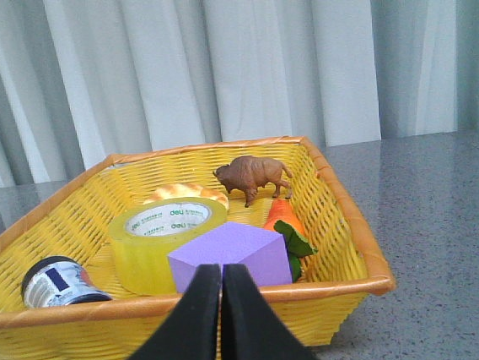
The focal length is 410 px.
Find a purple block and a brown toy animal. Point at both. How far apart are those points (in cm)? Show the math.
Purple block: pixel (234, 242), depth ≈ 27.7 cm
Brown toy animal: pixel (249, 172), depth ≈ 49.6 cm
Difference across the image ≈ 6.3 cm
Depth difference = 49.6 − 27.7 = 21.9 cm
Straight-line distance = √(difference across the image² + depth difference²) = √(6.3² + 21.9²) = 22.8 cm
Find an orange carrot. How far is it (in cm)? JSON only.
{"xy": [282, 211], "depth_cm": 37.3}
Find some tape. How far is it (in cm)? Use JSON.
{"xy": [151, 230], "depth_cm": 41.3}
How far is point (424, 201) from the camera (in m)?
0.470
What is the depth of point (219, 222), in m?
0.354
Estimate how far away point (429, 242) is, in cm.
38.2
